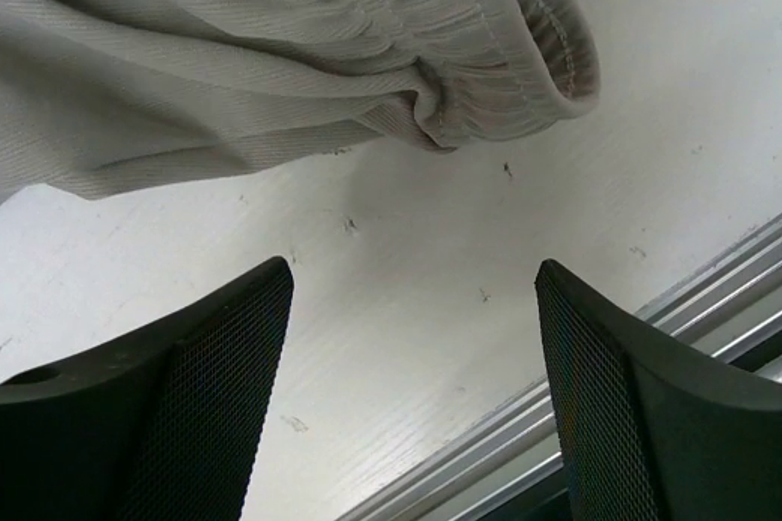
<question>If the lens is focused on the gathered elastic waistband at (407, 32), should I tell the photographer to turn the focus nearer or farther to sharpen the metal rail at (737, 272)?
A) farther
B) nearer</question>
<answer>A</answer>
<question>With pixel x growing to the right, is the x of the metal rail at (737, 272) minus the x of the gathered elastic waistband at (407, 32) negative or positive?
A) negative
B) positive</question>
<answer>B</answer>
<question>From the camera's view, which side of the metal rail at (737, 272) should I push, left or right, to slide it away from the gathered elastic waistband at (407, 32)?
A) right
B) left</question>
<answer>B</answer>
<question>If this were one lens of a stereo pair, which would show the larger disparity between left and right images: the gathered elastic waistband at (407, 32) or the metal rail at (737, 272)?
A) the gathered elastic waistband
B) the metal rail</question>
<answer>A</answer>
